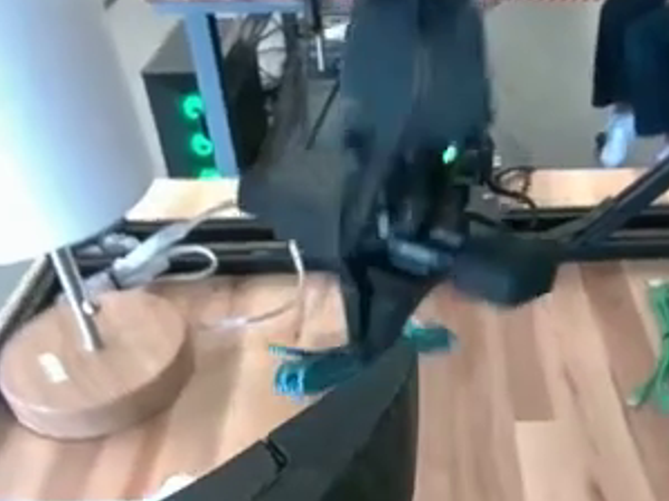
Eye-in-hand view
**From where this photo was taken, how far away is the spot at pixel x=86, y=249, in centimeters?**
Estimated at 79.2 centimeters.

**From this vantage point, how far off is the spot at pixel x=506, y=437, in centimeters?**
It's roughly 54.6 centimeters from the lens.

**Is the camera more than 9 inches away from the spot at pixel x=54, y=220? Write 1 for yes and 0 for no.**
1

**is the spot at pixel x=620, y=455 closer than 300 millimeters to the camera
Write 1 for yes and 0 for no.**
0

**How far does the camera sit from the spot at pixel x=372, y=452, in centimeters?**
Close to 7.7 centimeters.

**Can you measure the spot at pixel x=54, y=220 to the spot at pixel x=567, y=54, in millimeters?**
I get 3036 millimeters.

